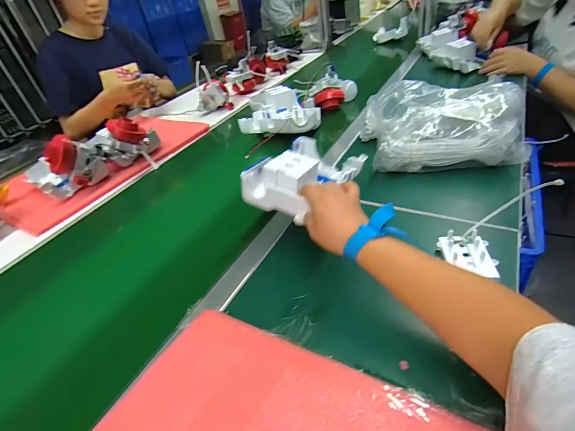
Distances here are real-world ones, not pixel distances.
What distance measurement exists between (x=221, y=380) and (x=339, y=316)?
206 mm

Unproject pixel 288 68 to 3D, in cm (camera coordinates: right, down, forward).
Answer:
(0.8, -60.4, 137.1)

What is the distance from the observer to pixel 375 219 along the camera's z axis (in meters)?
0.386

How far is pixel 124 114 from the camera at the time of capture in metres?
1.226

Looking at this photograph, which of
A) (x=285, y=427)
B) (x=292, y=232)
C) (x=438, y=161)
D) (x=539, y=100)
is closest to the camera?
(x=285, y=427)

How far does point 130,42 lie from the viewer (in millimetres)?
1234

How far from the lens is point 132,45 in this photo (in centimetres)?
124.0

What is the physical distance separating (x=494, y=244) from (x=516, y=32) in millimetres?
1213

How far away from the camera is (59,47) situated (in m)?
1.088

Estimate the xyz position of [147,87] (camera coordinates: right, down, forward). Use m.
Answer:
(-0.456, -0.417, 1.105)

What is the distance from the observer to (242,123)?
83.2 cm

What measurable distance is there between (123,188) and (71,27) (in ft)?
2.477

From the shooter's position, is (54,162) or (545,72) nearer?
(54,162)

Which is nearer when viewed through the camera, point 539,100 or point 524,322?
point 524,322

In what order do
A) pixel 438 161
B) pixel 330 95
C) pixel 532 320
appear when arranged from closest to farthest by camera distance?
pixel 532 320
pixel 438 161
pixel 330 95

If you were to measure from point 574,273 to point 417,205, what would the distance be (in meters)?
1.020

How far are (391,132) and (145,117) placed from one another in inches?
36.52

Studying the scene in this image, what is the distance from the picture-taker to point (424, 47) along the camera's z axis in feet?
4.051

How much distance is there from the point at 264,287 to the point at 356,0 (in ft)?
6.202

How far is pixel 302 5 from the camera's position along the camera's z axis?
2.165 metres

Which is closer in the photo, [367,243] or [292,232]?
[367,243]

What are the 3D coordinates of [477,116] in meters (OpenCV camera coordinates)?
(0.362, -0.188, 0.617)

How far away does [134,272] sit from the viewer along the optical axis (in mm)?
867
